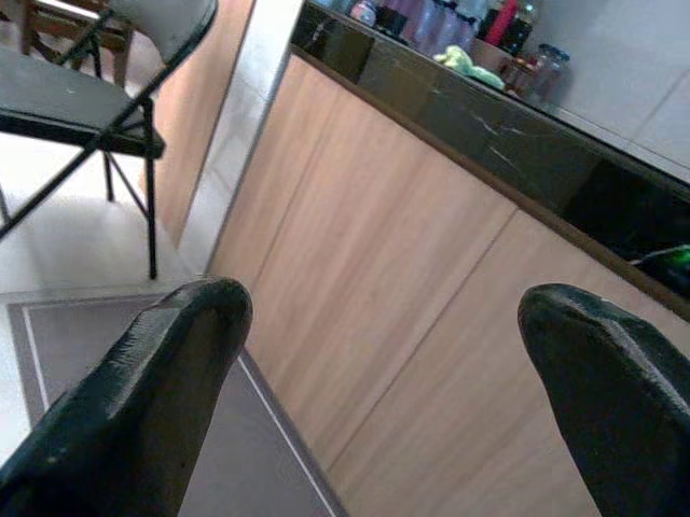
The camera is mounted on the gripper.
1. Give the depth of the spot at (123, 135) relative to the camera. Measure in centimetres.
The spot at (123, 135) sits about 97 centimetres away.
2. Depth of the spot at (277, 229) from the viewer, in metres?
Roughly 1.01 metres.
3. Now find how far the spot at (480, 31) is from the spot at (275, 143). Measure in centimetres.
Roughly 56 centimetres in a straight line.
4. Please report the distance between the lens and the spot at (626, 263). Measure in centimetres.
49 centimetres.
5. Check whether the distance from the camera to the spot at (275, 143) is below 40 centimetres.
no
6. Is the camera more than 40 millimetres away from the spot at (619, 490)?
yes
